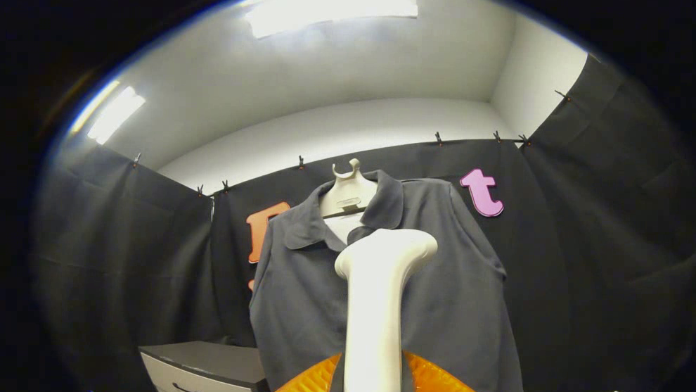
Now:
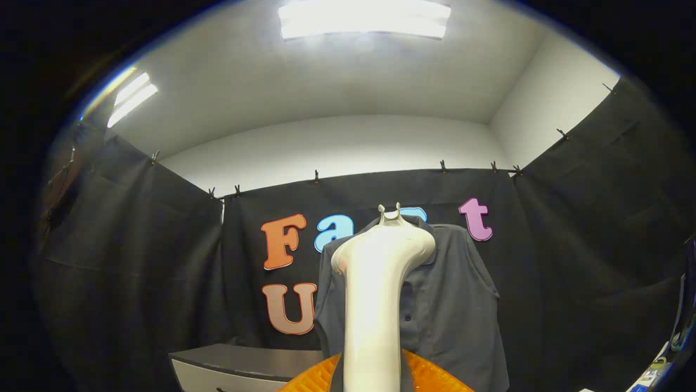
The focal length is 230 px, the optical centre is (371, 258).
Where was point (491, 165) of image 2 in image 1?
[494, 135]
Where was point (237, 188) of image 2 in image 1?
[225, 184]
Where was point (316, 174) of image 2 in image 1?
[301, 160]
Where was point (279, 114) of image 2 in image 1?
[270, 109]
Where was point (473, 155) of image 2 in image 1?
[474, 129]
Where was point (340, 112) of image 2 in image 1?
[333, 102]
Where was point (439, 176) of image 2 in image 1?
[434, 149]
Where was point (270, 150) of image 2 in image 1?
[264, 146]
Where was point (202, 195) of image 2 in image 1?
[189, 193]
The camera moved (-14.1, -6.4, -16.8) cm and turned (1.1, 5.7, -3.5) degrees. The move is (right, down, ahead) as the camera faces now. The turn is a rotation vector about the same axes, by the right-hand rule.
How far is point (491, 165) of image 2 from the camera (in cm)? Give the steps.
Match in image 1: (494, 135)
Lens distortion: too large to triangulate
Depth by eye ~ 137.1 cm
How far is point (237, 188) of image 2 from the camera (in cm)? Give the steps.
Match in image 1: (225, 184)
Lens distortion: too large to triangulate
Depth by eye ~ 133.1 cm
